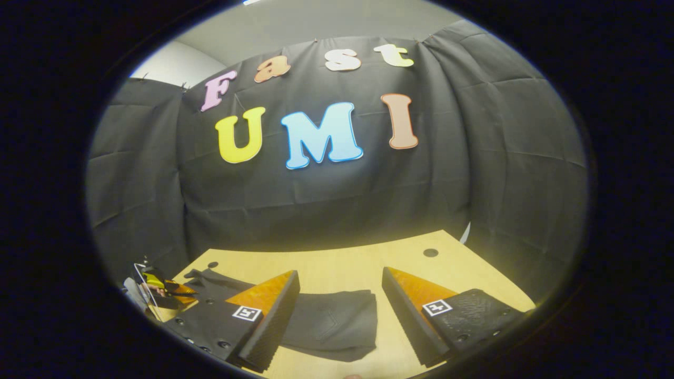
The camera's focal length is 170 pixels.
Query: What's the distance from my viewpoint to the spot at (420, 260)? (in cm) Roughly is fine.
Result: 45 cm
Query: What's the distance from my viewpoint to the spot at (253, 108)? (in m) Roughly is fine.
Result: 0.66 m
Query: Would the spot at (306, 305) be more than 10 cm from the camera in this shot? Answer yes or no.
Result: Yes
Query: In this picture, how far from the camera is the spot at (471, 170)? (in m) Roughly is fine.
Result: 0.61 m
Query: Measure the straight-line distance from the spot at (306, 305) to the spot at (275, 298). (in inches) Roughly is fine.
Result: 12 in
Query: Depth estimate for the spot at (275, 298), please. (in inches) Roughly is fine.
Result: 4 in
